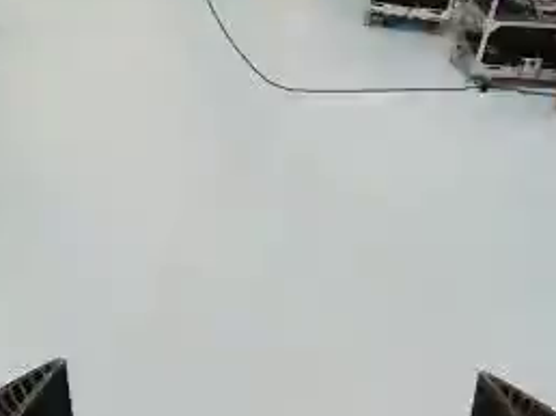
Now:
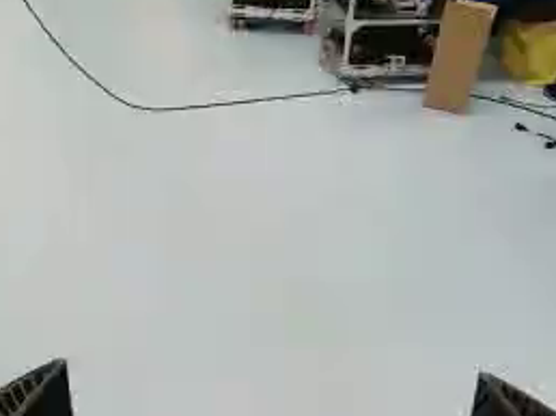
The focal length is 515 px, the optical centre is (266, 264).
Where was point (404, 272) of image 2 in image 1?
[518, 255]
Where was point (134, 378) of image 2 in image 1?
[266, 304]
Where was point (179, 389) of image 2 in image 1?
[304, 318]
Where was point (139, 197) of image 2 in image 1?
[275, 162]
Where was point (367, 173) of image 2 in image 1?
[490, 165]
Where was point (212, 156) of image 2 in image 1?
[342, 135]
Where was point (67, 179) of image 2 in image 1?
[215, 141]
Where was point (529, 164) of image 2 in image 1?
out of view
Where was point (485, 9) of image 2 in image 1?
out of view
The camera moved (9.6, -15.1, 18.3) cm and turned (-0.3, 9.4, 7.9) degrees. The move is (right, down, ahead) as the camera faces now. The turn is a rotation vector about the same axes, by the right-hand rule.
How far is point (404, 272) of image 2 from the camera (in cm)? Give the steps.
Same point in image 1: (518, 255)
Lens distortion: small
Without the rotation = (518, 255) rotated by (0.3, -9.4, -7.9) degrees = (417, 226)
Disparity in y = 226 − 272 = -46 px
Pixels from centre = 226 − 264 = -38 px
Depth = (focal length × move down − pixels from centre × move ahead) / disparity = (515 × (-15.1) − (-38) × 18.3) / (-46) = (-7776.5 − (-695.4)) / (-46) = -7081.1 / (-46) = 153.9 cm
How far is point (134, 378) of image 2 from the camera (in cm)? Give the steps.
Same point in image 1: (266, 304)
Lens distortion: small
Without the rotation = (266, 304) rotated by (0.3, -9.4, -7.9) degrees = (186, 307)
Disparity in y = 307 − 378 = -71 px
Pixels from centre = 307 − 264 = 43 px
Depth = (focal length × move down − pixels from centre × move ahead) / disparity = (515 × (-15.1) − 43 × 18.3) / (-71) = (-7776.5 − 786.9) / (-71) = -8563.4 / (-71) = 120.6 cm
